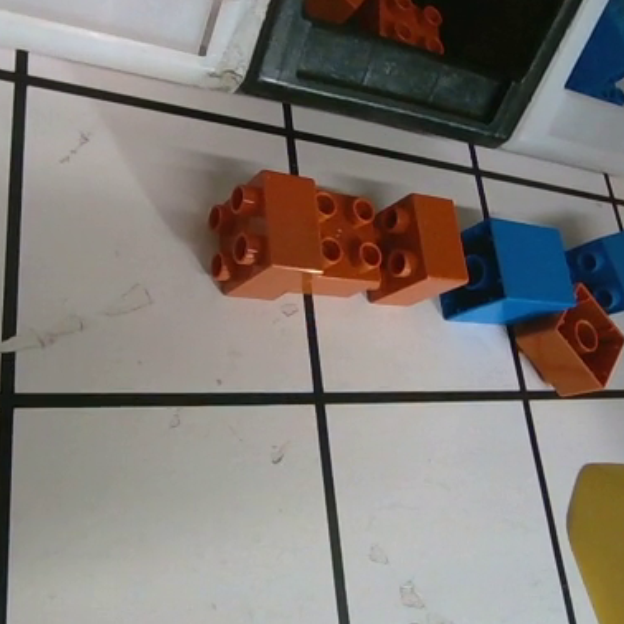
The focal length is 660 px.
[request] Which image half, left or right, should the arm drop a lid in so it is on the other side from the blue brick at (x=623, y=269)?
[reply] left
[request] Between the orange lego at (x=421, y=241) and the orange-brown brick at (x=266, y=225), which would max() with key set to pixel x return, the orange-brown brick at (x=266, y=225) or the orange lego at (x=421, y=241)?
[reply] the orange lego
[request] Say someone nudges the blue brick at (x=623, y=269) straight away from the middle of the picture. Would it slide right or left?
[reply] right
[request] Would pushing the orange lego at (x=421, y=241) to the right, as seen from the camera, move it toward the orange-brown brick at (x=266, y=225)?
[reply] no
